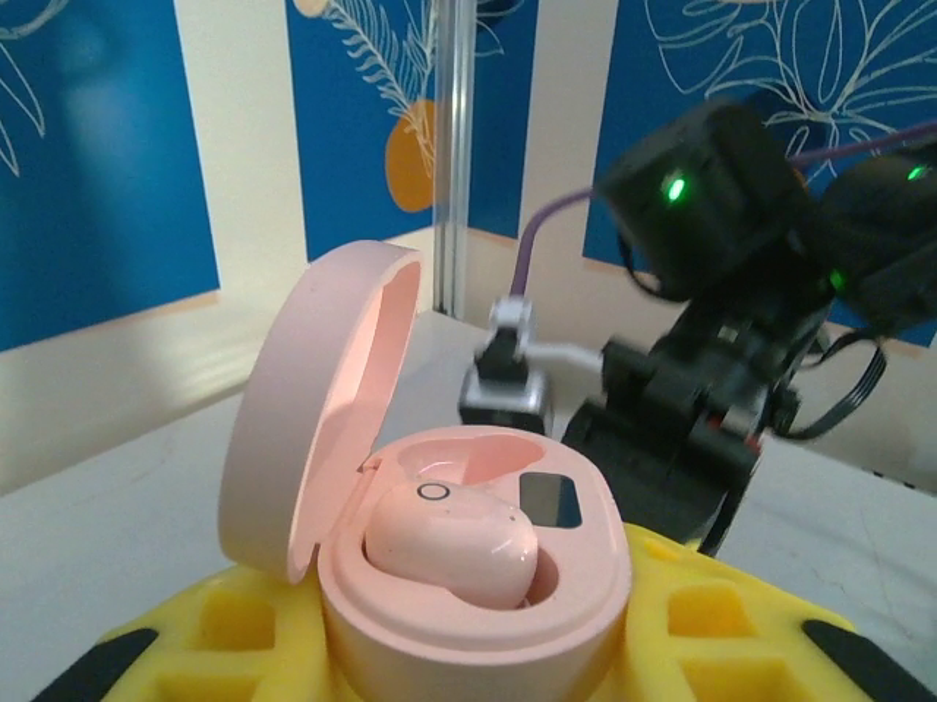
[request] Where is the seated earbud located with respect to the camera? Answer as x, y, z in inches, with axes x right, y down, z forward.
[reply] (0.0, 0.9, 2.6)
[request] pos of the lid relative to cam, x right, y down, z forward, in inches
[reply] (-0.6, 0.1, 2.4)
